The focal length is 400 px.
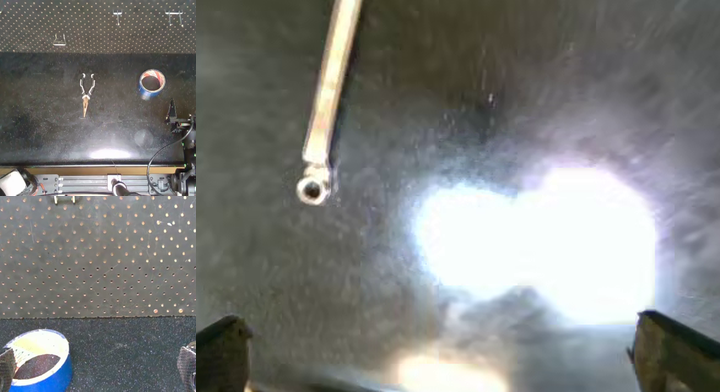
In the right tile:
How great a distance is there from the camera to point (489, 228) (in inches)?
9.94

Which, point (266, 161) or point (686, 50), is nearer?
point (686, 50)

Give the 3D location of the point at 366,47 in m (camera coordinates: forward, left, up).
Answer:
(0.234, 0.055, 0.089)

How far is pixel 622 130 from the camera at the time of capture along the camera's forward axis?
23.7 cm

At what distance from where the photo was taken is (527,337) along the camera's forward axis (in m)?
0.266

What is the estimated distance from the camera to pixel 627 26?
225 millimetres

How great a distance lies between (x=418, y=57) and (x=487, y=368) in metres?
0.208

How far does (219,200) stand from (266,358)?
12.0 cm

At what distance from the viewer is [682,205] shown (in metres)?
0.243

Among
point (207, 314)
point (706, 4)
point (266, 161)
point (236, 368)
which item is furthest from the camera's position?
point (207, 314)

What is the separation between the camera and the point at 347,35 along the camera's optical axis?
0.227 m

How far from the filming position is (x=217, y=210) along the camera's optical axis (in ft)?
0.848

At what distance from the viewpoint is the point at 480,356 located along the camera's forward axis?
0.889 ft

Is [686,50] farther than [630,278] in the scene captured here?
No

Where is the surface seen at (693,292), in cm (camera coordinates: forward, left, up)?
(25.4, -14.4, -5.9)

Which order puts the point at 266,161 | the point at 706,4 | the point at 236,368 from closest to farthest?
the point at 236,368 < the point at 706,4 < the point at 266,161

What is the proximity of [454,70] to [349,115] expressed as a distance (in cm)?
7.0

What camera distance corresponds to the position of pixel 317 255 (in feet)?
0.859

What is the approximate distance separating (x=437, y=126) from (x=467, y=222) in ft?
0.205

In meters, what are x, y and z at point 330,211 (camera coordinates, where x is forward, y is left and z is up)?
(0.255, 0.084, -0.010)

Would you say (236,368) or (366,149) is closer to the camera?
(236,368)

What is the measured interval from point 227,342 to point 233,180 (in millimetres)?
200

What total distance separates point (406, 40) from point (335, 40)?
0.042 metres
